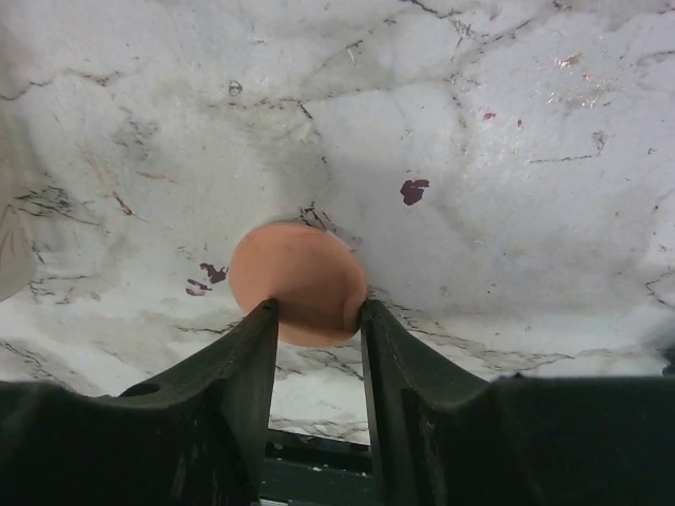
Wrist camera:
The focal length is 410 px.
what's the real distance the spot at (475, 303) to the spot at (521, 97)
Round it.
Measured in 3D, the distance from the spot at (475, 303) to the spot at (521, 97) is 7 cm.
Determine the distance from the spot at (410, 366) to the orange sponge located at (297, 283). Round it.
Measured point to point, the spot at (410, 366) and the orange sponge located at (297, 283) are 7 cm apart.
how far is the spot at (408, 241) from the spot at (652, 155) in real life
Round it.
Between the spot at (652, 155) and the spot at (408, 241), the distance is 7 cm.
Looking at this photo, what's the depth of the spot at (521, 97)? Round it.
As far as I can tell, the spot at (521, 97) is 11 cm from the camera.
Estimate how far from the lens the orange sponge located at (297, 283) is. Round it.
Looking through the camera, the orange sponge located at (297, 283) is about 15 cm away.
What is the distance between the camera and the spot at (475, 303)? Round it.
The spot at (475, 303) has a depth from the camera of 15 cm.
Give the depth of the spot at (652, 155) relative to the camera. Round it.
The depth of the spot at (652, 155) is 12 cm.
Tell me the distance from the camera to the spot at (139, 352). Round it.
In camera coordinates, the spot at (139, 352) has a depth of 18 cm.
